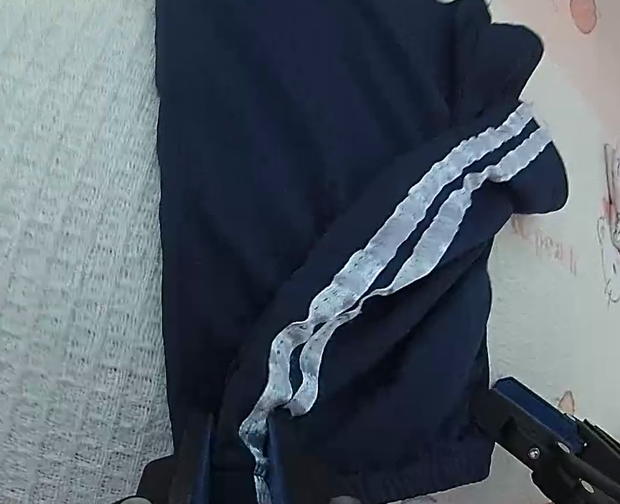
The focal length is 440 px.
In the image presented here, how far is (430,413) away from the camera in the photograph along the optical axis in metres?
0.150

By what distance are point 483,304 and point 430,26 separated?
142 millimetres

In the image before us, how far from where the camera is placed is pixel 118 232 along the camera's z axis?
0.402 feet

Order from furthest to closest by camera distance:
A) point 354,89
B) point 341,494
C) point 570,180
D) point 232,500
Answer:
1. point 570,180
2. point 354,89
3. point 232,500
4. point 341,494

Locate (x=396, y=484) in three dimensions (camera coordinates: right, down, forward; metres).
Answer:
(0.035, 0.084, 0.145)

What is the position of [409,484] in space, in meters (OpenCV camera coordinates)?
(0.040, 0.085, 0.147)

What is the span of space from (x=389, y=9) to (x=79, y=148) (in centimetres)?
15.5

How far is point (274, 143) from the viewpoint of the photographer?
14.7cm

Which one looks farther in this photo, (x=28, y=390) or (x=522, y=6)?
(x=522, y=6)

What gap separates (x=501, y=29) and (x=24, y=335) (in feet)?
0.858

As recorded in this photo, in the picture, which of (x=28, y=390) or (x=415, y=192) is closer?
(x=28, y=390)

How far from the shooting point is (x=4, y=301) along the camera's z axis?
10.0 centimetres

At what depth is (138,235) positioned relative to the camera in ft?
0.414

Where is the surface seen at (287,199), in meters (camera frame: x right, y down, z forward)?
(-0.007, -0.017, 0.146)

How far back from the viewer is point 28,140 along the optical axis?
11.0 centimetres

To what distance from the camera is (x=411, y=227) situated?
148 mm

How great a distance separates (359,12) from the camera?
18.1cm

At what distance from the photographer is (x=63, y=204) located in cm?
11.4

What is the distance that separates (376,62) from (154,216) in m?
0.117

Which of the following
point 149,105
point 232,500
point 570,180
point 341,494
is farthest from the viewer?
point 570,180

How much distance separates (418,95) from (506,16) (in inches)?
9.62

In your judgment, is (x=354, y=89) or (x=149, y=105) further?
(x=354, y=89)

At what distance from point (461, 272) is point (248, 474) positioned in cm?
10.9
